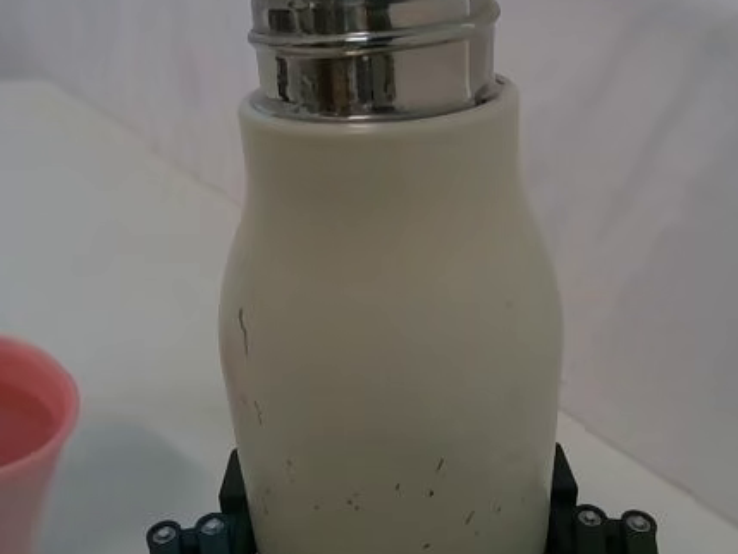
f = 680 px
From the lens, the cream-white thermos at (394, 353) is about 11.0 cm away.
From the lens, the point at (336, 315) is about 10.9 cm away.
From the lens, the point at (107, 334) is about 40.4 cm away.
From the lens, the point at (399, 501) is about 12.3 cm away.
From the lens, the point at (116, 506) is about 30.8 cm away.
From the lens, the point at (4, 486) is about 21.0 cm away.
